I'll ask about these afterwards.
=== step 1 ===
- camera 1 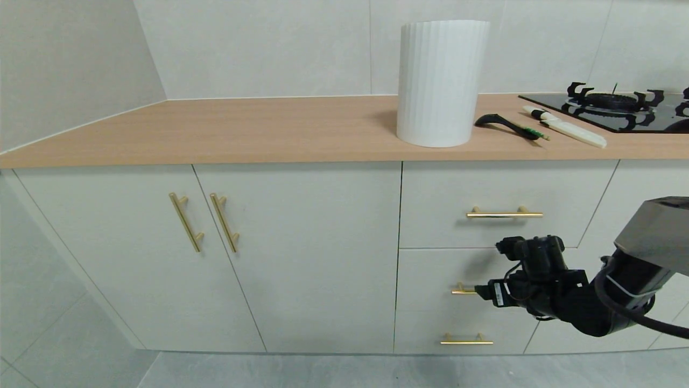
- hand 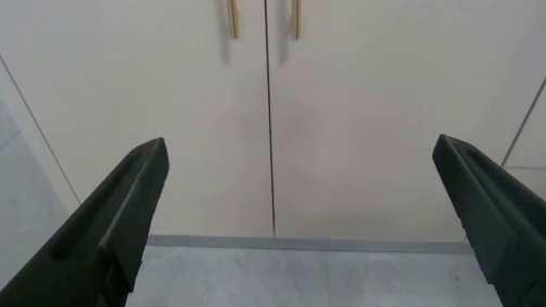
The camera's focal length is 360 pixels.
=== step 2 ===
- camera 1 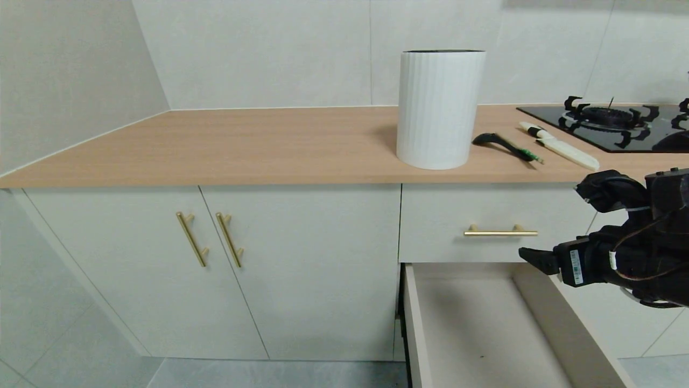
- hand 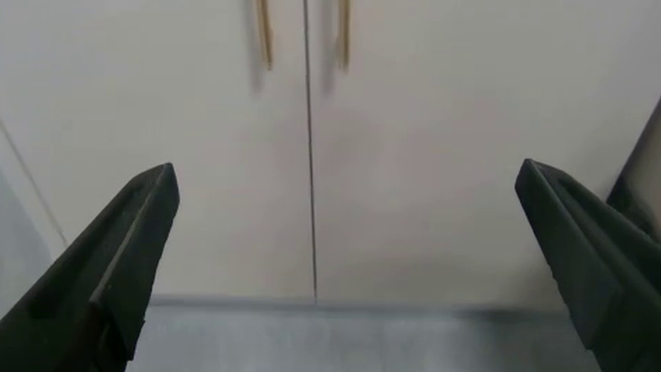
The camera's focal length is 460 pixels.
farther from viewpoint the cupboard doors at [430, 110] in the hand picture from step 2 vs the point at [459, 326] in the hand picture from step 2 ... The point at [459, 326] in the hand picture from step 2
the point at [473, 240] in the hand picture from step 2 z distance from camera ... 59.7 centimetres
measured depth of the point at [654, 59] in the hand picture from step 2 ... 43.0 centimetres
